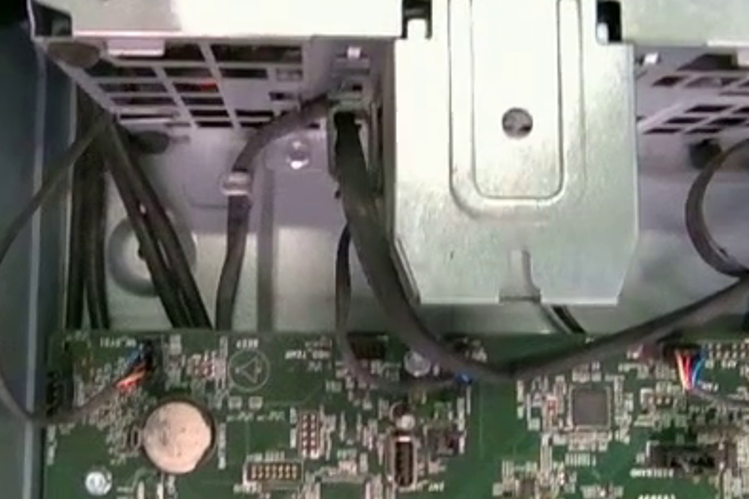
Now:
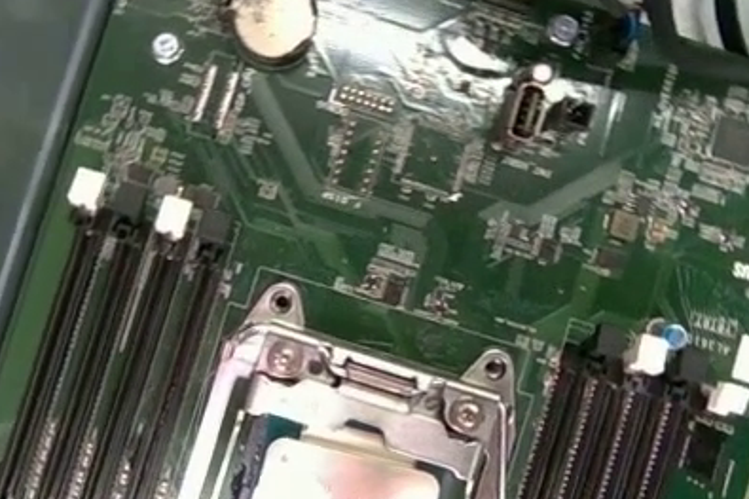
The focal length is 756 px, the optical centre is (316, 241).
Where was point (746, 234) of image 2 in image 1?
[622, 483]
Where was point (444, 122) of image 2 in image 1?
[342, 471]
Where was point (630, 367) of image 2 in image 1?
out of view
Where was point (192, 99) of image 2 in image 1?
out of view
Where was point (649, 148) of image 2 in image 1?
[520, 437]
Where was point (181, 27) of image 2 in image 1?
[104, 460]
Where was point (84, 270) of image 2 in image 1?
out of view
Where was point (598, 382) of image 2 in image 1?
out of view
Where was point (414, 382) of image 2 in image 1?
out of view
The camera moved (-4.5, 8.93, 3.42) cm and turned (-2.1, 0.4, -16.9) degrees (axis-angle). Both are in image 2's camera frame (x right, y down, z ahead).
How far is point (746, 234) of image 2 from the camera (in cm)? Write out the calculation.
In image 1: (622, 483)
Lens distortion: small
Without the rotation = (622, 483) rotated by (2.1, -0.4, 16.9) degrees = (534, 529)
Shift in y = 529 − 234 = 295 px
Pixels from centre = 529 − 241 = 288 px
Depth = (focal length × move down − pixels from centre × move ahead) ÷ shift = (756 × 8.93 − 288 × 3.42) ÷ 295 = (6751.08 − 984.96) ÷ 295 = 5766.12 ÷ 295 = 19.5 cm
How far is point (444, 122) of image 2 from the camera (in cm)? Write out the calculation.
In image 1: (342, 471)
Lens distortion: small
Without the rotation = (342, 471) rotated by (2.1, -0.4, 16.9) degrees = (273, 438)
Shift in y = 438 − 122 = 316 px
Pixels from centre = 438 − 241 = 197 px
Depth = (focal length × move down − pixels from centre × move ahead) ÷ shift = (756 × 8.93 − 197 × 3.42) ÷ 316 = (6751.08 − 673.74) ÷ 316 = 6077.34 ÷ 316 = 19.2 cm
